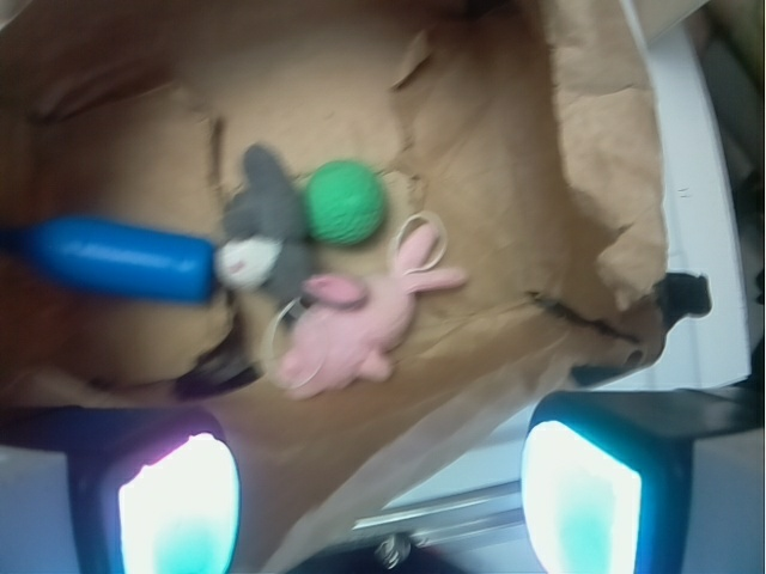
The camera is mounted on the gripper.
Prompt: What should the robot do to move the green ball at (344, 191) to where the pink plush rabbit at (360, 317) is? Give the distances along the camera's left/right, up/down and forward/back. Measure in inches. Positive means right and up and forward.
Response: 0.3, -2.3, 0.1

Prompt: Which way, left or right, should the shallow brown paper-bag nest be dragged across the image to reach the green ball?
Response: left

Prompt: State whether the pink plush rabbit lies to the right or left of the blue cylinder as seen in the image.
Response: right

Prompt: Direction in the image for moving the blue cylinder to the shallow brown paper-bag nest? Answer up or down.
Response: up

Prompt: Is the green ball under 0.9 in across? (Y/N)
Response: N

